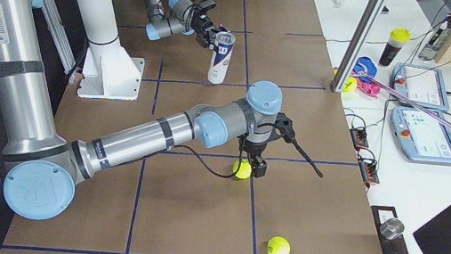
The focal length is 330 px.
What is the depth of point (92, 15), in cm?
118.1
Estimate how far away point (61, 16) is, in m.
1.257
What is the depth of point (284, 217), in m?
1.095
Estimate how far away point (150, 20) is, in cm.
146.6
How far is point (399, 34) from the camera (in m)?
1.562
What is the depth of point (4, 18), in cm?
54.1
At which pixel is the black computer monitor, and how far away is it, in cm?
(447, 241), 88.6 cm
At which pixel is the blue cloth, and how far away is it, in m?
(365, 68), 1.672 m
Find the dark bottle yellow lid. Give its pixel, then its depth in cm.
(398, 36), 156.0 cm
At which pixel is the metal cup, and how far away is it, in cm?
(390, 229), 107.9 cm
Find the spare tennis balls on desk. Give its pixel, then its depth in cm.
(350, 86), 155.1 cm
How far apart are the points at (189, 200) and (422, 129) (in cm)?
109.9
